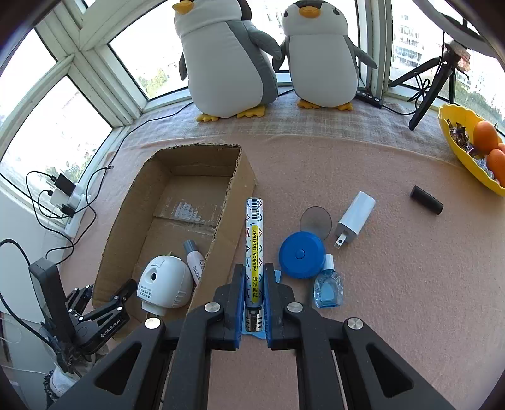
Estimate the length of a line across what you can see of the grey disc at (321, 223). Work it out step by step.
Actual size: about 3.8 cm
Edges: (302, 214), (332, 229)
Size in pixels = sqrt((332 - 302)^2 + (229 - 214)^2) = 34 px
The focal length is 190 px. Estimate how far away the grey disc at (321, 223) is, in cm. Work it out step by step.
Distance = focal length * actual size / size in pixels = 190 * 3.8 / 34 = 21.2 cm
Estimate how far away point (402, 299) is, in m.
0.152
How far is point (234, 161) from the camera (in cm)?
23.7
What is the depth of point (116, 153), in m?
0.450
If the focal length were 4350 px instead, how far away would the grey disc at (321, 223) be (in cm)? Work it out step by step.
Distance = focal length * actual size / size in pixels = 4350 * 3.8 / 34 = 486.2 cm
